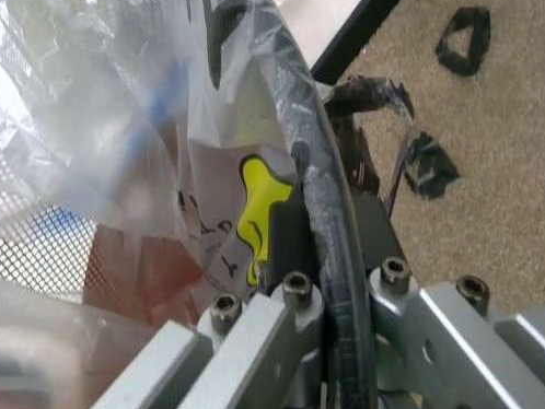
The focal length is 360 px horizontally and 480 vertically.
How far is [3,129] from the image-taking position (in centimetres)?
17.4

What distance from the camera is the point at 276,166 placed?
0.465 ft

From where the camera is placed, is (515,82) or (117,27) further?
(515,82)

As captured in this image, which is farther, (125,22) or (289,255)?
(125,22)

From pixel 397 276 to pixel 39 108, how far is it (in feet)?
0.57

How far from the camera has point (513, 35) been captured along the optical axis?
39.2cm

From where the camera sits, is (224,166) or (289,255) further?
(224,166)

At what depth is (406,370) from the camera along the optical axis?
0.291 feet

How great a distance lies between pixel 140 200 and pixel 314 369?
0.15m

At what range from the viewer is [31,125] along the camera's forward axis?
0.577 feet

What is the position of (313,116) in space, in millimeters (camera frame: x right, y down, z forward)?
(12, -19, 100)

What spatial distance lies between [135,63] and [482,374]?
0.16m

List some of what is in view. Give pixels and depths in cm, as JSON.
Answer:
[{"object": "garbage bag", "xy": [204, 141], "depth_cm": 16.2}]

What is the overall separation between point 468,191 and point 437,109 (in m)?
0.09

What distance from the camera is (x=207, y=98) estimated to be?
14.6 cm

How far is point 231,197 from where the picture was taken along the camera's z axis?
0.17m

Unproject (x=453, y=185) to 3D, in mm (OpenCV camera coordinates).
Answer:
(215, -17, 415)

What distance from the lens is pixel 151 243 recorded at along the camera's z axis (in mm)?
217
